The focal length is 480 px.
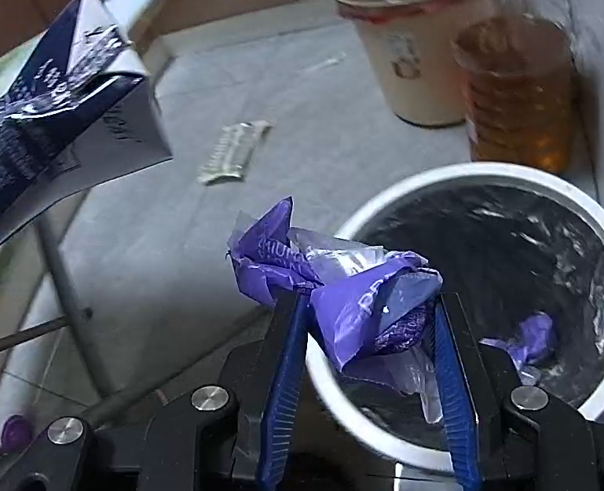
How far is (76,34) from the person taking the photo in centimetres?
10.9

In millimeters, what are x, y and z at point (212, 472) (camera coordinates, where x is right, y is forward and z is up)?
(-16, 73, -38)

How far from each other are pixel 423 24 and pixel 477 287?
0.373 metres

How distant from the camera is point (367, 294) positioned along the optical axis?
11.4 centimetres

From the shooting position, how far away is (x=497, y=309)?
47.0 centimetres

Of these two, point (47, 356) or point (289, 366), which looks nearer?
point (289, 366)

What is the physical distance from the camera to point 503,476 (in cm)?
6.6

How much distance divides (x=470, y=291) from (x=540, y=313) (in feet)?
0.247

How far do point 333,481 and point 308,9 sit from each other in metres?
1.036

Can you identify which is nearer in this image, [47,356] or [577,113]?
[577,113]

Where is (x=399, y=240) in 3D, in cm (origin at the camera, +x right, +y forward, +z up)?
(8.3, 41.3, 0.4)

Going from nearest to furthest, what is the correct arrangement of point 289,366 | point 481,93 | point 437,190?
point 289,366 → point 437,190 → point 481,93

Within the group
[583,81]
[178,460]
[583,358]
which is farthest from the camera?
[583,81]

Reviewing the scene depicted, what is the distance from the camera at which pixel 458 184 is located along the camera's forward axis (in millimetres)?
391

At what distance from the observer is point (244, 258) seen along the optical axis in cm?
14.3

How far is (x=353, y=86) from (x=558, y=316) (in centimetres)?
67.5

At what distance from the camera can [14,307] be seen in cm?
86.7

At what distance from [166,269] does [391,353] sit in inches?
30.17

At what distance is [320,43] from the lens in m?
1.083

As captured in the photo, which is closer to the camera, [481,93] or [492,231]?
[492,231]

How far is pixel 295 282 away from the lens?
13.2cm

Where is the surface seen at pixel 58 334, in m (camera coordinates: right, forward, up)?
(-0.478, 0.857, -0.183)

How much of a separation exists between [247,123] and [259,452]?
95.9 cm
